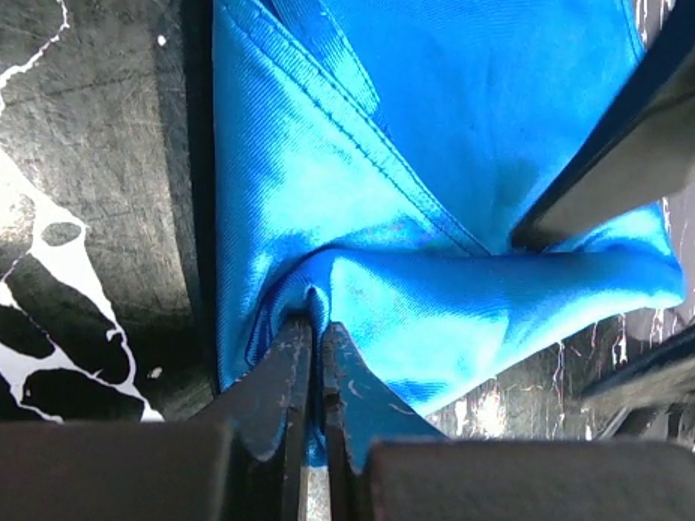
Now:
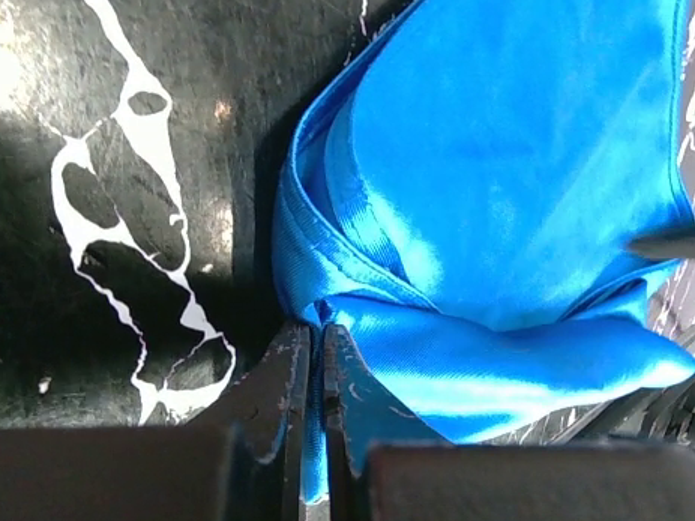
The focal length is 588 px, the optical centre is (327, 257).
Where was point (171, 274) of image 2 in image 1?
[120, 386]
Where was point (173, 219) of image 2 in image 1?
[110, 335]
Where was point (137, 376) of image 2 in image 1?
hidden
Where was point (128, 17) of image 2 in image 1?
[25, 160]
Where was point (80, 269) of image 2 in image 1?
[23, 402]
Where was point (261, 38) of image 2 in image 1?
[163, 149]
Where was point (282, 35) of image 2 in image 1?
[184, 141]
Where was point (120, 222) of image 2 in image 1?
[56, 349]
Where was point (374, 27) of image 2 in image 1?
hidden
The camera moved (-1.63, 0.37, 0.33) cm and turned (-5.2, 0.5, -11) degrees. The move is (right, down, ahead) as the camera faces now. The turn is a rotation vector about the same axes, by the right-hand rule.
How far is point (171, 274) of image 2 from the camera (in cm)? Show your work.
Same point in image 1: (120, 386)
Lens distortion: small
With the camera's turn undone = (120, 386) rotated by (5.2, -0.5, 11) degrees = (101, 290)
Parallax in x = 101 − 171 = -70 px
Pixels from centre = 101 − 327 = -226 px
Depth = (focal length × move right − pixels from centre × move ahead) ÷ parallax = (588 × (-1.63) − (-226) × 0.33) ÷ (-70) = (-958.44 − (-74.58)) ÷ (-70) = -883.86 ÷ (-70) = 12.6 cm
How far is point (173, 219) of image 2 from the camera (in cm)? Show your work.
Same point in image 1: (110, 335)
Lens distortion: small
With the camera's turn undone = (110, 335) rotated by (5.2, -0.5, 11) degrees = (99, 239)
Parallax in x = 99 − 173 = -74 px
Pixels from centre = 99 − 327 = -228 px
Depth = (focal length × move right − pixels from centre × move ahead) ÷ parallax = (588 × (-1.63) − (-228) × 0.33) ÷ (-74) = (-958.44 − (-75.24)) ÷ (-74) = -883.2 ÷ (-74) = 11.9 cm
